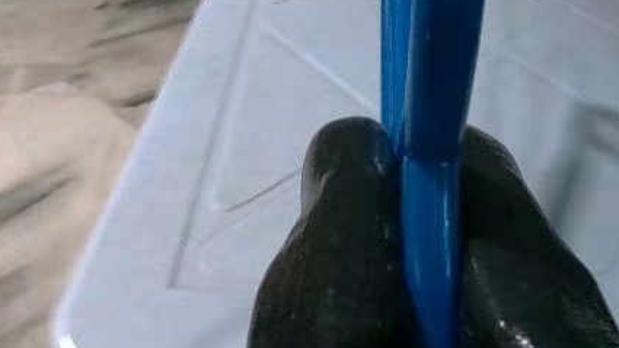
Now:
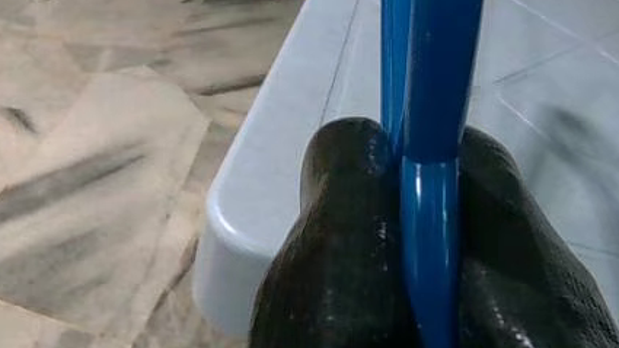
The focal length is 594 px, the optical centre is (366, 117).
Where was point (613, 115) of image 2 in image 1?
[526, 131]
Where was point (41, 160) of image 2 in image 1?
out of view
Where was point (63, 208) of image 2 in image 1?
out of view
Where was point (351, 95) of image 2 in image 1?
[235, 153]
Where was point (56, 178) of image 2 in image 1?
out of view
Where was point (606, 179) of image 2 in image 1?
hidden
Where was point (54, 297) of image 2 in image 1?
out of view
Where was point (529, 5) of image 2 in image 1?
hidden
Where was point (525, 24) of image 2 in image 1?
hidden
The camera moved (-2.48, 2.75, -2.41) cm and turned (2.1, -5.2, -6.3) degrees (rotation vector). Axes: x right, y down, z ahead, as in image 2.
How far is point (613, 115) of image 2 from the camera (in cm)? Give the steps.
Same point in image 1: (526, 131)
Lens distortion: small
Without the rotation = (526, 131) rotated by (-2.1, 5.2, 6.3) degrees = (582, 175)
Parallax in y = 175 - 115 = 60 px
Pixels from centre = 175 - 117 = 58 px
Depth = (focal length · move down - pixels from centre · move ahead) / parallax = (594 · 2.75 - 58 · (-2.41)) / 60 = (1633.5 - (-139.78)) / 60 = 1773.28 / 60 = 29.6 cm
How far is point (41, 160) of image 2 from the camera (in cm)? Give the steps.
Same point in image 1: out of view, so can't triangulate
Depth ≈ 120.5 cm
